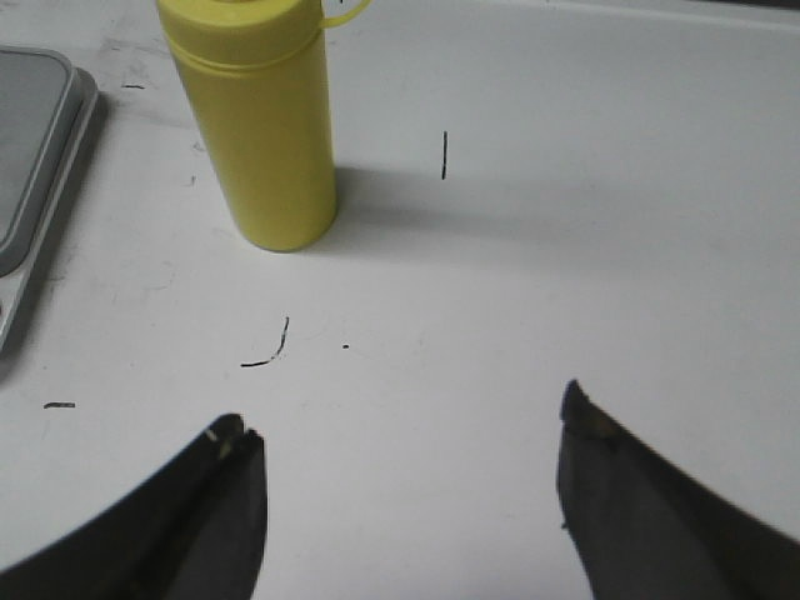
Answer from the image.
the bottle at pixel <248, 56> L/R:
left
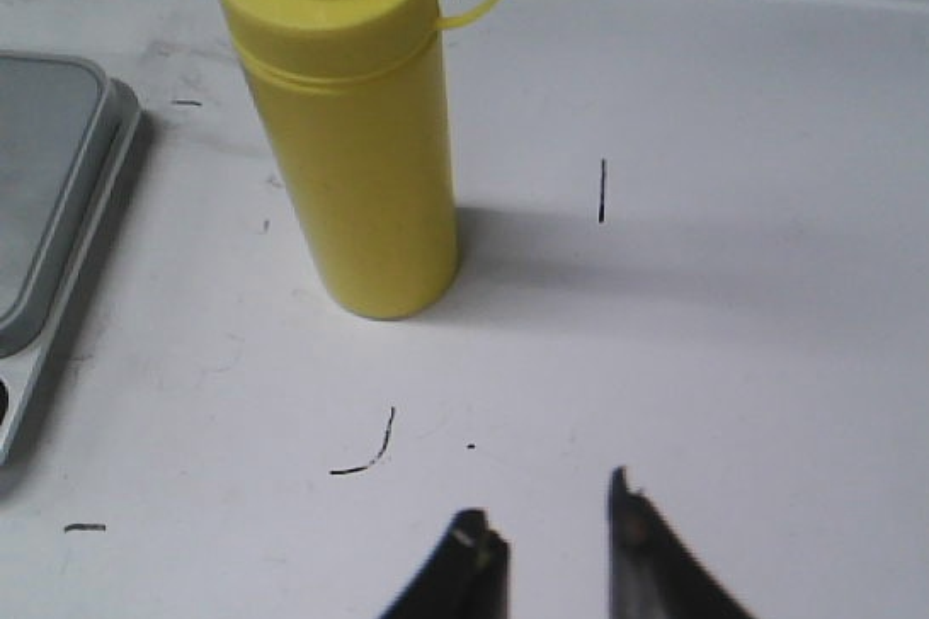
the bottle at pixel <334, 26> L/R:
left
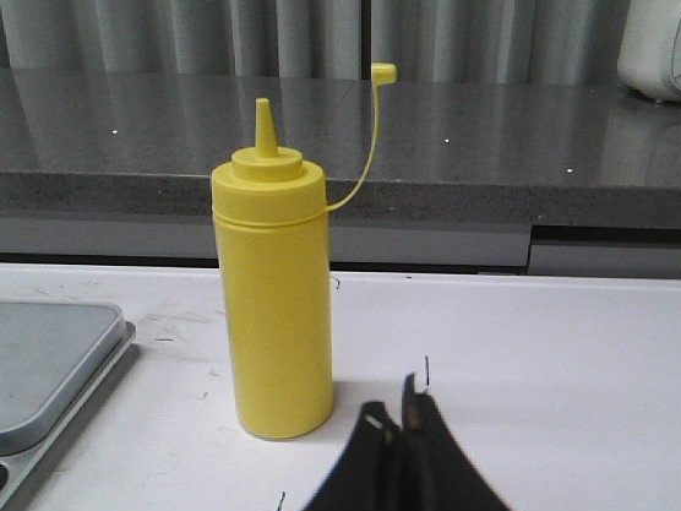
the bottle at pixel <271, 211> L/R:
left
